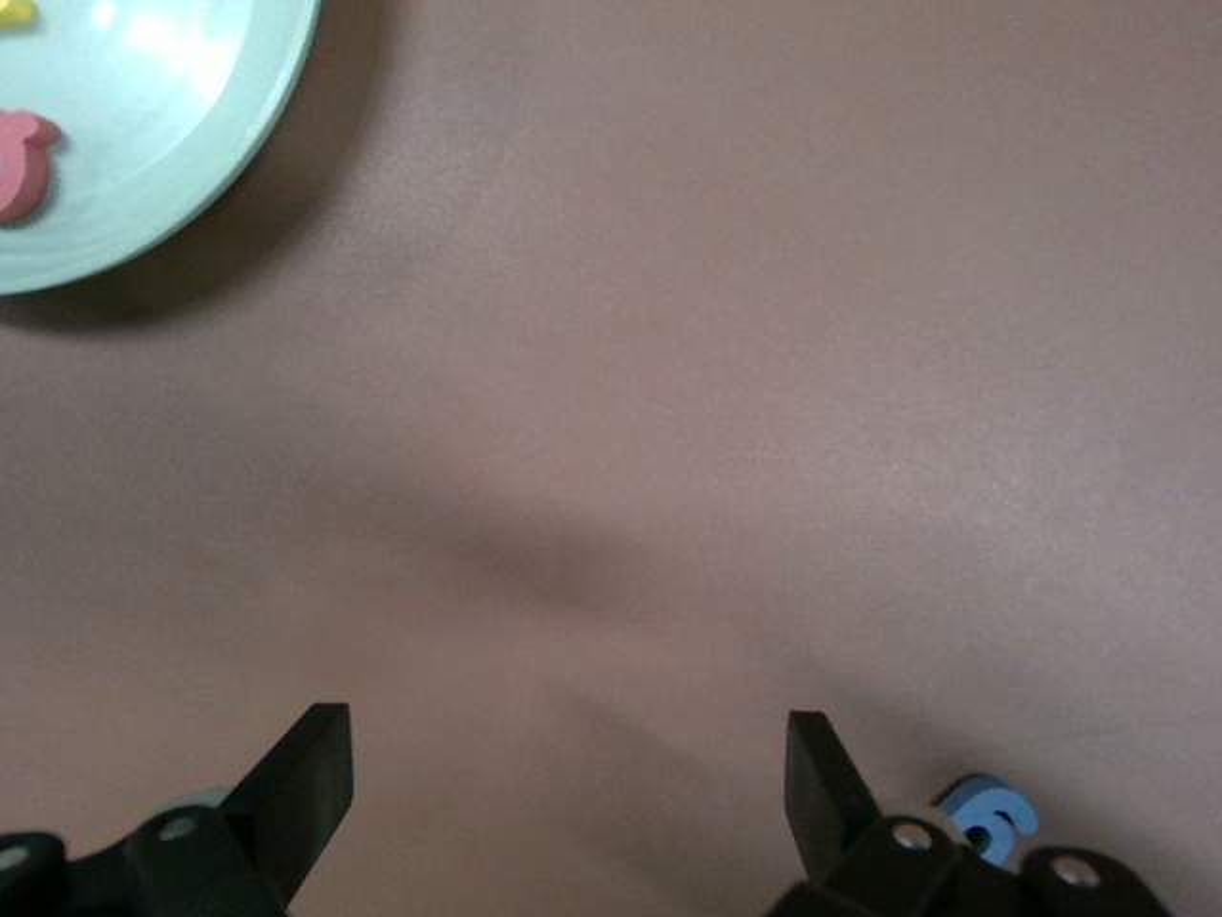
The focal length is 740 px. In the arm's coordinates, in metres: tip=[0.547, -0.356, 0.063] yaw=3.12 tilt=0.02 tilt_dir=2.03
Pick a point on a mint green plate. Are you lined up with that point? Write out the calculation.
Mint green plate: pixel (163, 94)
Going straight down, the gripper lands at: (582, 642)
Gap right in the image ~ -0.114 m
Gap up in the image ~ 0.164 m
Image right, in the arm's axes = (cos(yaw), sin(yaw)) = (cos(3.12), sin(3.12)) = (-1.000, 0.022)
Image up, in the arm's axes = (-sin(yaw), cos(yaw)) = (-0.022, -1.000)
Move = gap right * image right + gap up * image up = -0.114 * (-1.000, 0.022) + 0.164 * (-0.022, -1.000) = (0.110, -0.167) m
Goal = tip + move = (0.547, -0.356) + (0.110, -0.167) = (0.657, -0.523) m
Length of the move = sqrt(0.110**2 + (-0.167)**2) = 0.200 m
Lined up (within 0.02 m)? 0.200 >= 0.02, so no
